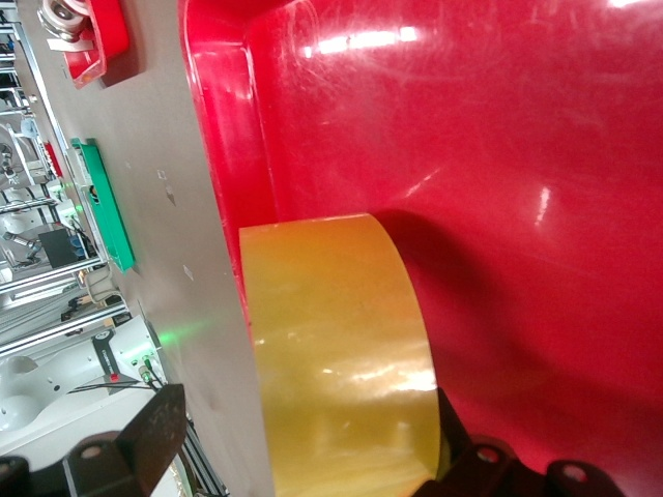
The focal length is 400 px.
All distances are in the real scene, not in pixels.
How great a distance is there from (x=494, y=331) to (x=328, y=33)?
5.27 inches

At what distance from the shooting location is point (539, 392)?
5.35 inches

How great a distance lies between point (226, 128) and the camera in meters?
0.230

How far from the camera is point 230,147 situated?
234mm

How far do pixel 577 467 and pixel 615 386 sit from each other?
0.103ft

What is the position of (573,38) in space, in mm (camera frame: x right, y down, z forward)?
(57, -51, 95)

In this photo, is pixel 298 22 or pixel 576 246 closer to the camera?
pixel 576 246

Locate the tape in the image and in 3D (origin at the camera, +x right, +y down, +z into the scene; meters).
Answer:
(332, 342), at (-0.001, 0.026, 0.112)

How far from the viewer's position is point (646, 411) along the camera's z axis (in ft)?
0.359

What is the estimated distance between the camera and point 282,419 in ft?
0.351

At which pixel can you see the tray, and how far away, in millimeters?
(467, 156), 129 millimeters

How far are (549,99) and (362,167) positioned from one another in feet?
0.271

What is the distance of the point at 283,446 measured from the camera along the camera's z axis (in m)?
0.107

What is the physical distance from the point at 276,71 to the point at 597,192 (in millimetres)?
160

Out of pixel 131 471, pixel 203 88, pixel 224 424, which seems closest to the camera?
pixel 131 471

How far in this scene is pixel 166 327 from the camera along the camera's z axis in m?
0.896

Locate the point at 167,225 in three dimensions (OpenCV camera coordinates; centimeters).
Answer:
(-22.7, -3.4, 54.4)

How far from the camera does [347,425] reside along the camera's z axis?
10.9 cm

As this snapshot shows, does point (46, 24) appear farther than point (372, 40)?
Yes
